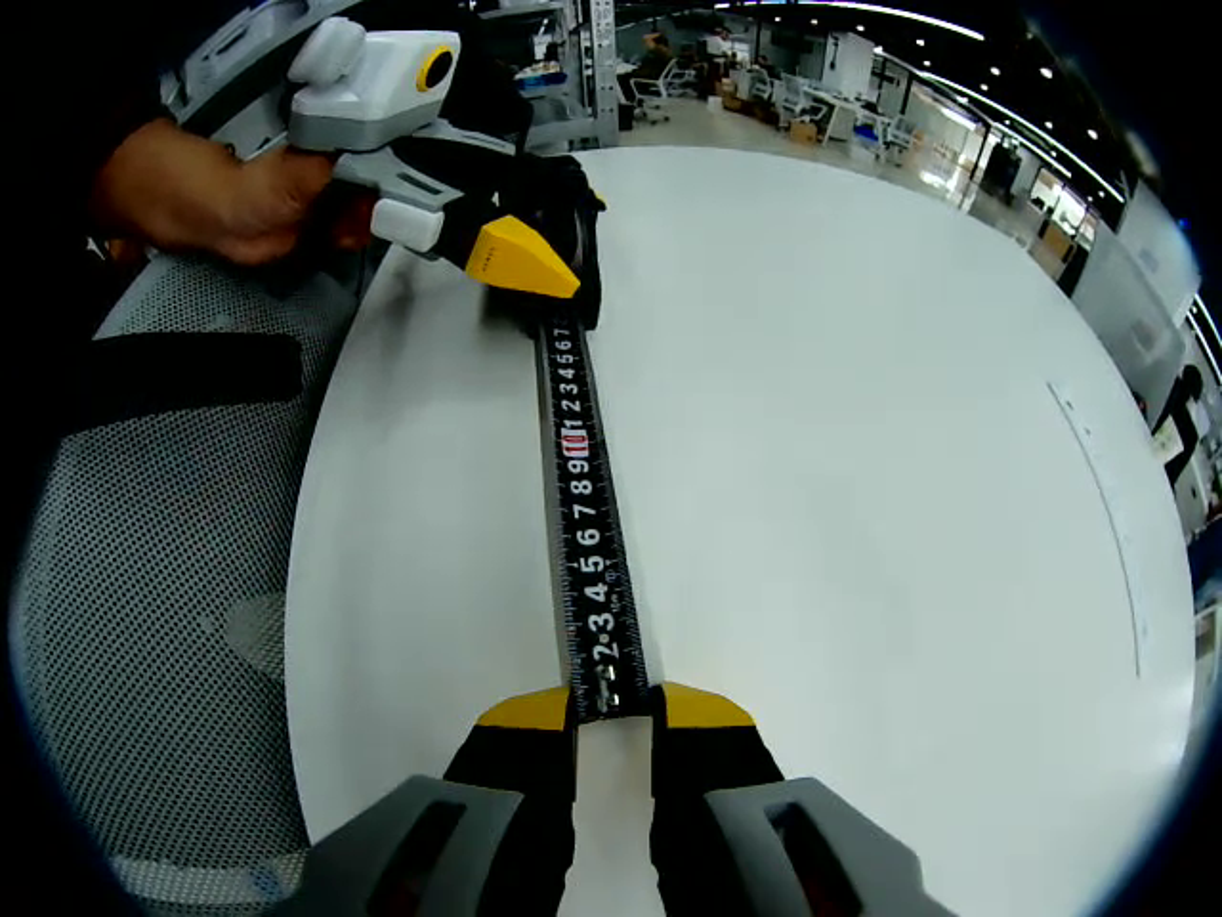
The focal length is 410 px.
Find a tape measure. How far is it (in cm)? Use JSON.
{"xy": [608, 679], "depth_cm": 10.5}
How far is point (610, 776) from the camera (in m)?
0.111
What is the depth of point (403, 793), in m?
0.048
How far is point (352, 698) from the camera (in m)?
0.121
